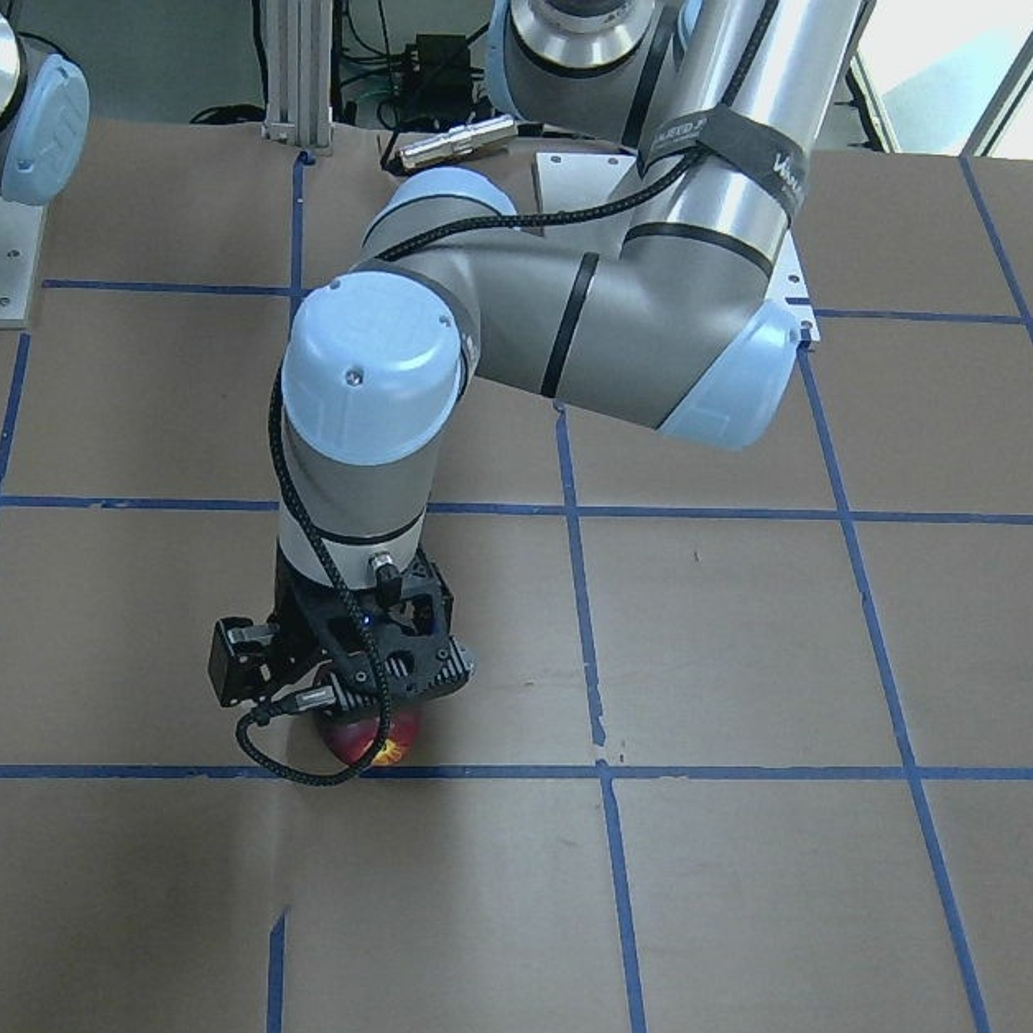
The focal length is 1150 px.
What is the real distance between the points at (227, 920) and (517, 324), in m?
0.464
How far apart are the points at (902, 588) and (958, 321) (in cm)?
32.8
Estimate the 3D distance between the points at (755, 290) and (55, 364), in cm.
67.4
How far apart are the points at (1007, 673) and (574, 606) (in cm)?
35.2
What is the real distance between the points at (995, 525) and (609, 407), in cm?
59.4
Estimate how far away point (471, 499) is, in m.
0.985
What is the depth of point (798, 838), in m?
0.847
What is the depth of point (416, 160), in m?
1.164
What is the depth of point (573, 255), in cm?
55.7
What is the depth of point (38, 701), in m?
0.871
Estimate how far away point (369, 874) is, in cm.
81.9
